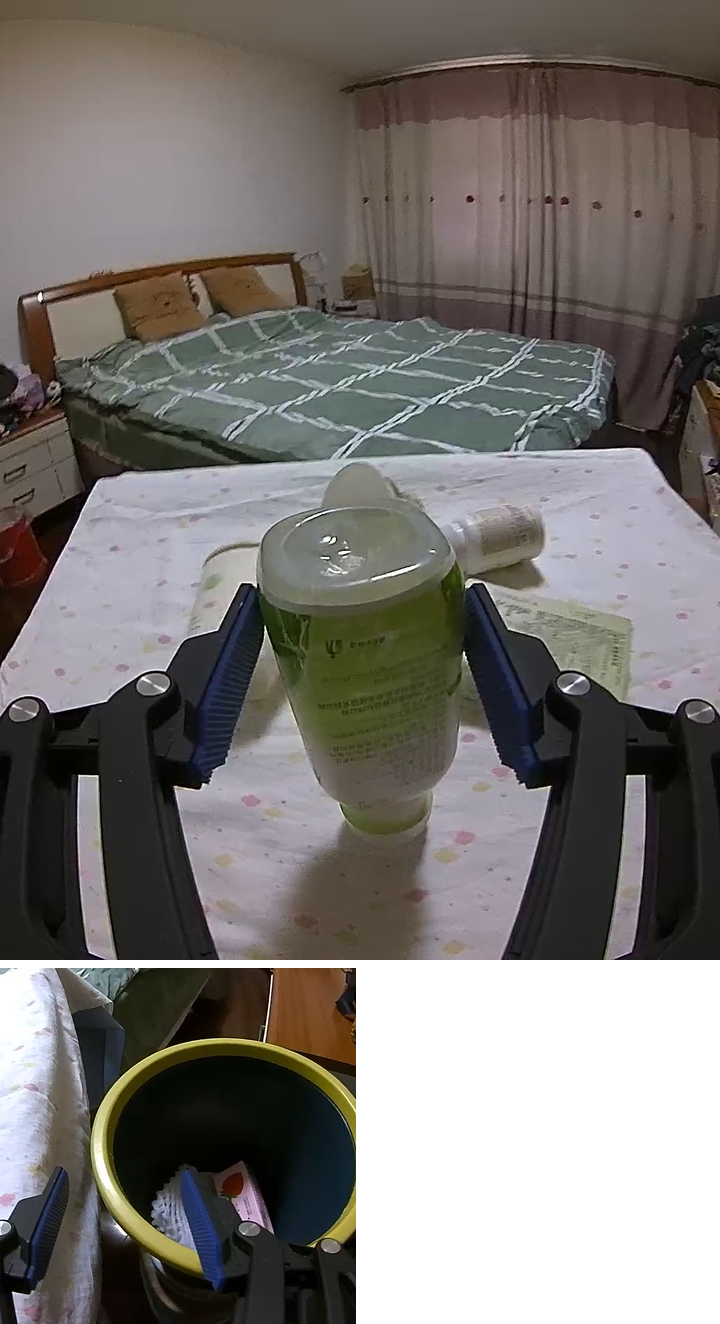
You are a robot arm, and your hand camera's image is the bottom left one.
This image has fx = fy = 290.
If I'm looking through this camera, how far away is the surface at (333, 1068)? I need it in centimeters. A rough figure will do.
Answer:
Around 47 centimeters.
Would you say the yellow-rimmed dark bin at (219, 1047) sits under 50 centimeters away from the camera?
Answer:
Yes.
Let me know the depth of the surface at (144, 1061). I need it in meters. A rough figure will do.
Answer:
Around 0.26 meters.
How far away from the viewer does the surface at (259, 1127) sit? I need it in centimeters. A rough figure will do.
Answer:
Around 33 centimeters.
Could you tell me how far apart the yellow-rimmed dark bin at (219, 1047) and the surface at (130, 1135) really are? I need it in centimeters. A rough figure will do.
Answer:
Around 13 centimeters.
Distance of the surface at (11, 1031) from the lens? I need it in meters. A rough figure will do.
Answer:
Around 0.23 meters.
